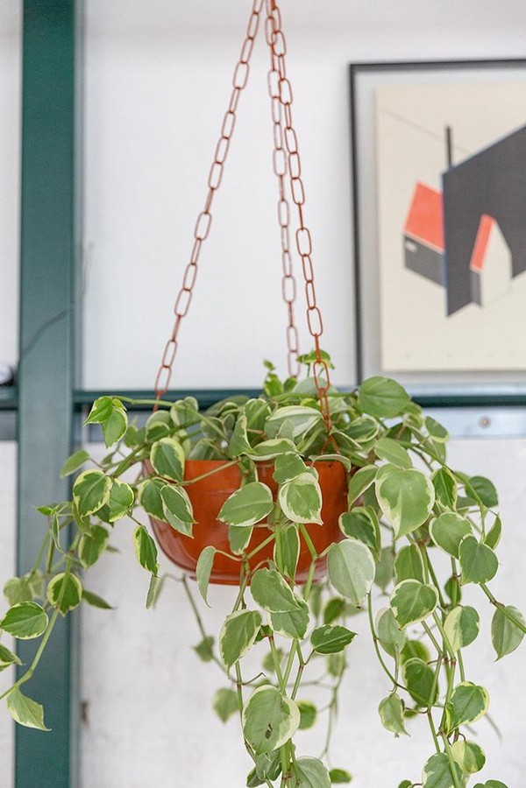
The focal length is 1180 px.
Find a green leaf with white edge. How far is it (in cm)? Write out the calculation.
Position in the image: (404, 497)
Endpoints: (394, 465), (415, 529)
Size in the image = sqrt((415 - 394)^2 + (529 - 465)^2) = 67 px
Physical size: about 6.4 cm
Depth = focal length * physical size / size in the image = 1180 * 6.4 / 67 = 112.7 cm
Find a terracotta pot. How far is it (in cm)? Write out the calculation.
Position in the image: (218, 531)
Endpoints: (153, 528), (346, 507)
Size in the image = sqrt((346 - 153)^2 + (528 - 507)^2) = 194 px
Physical size: about 20.3 cm
Depth = focal length * physical size / size in the image = 1180 * 20.3 / 194 = 123.5 cm
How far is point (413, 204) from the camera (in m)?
1.622
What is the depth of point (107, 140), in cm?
166.4
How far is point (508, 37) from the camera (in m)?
1.667
